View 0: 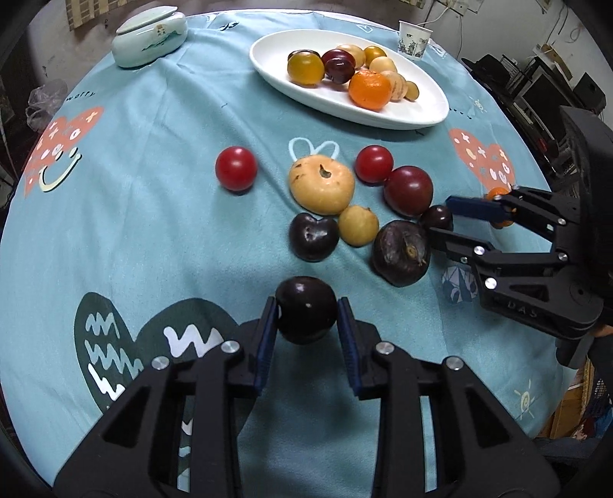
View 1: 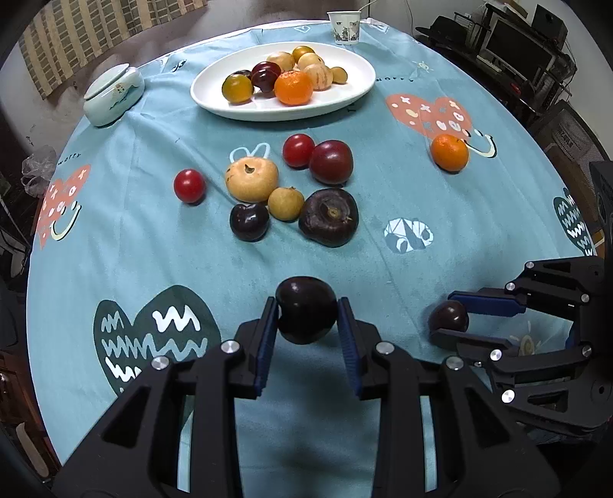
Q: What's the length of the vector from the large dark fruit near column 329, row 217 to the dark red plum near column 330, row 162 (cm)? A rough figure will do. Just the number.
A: 5
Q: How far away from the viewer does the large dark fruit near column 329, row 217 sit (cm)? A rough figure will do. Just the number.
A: 17
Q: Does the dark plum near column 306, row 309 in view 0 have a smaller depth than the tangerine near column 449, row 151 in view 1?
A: yes
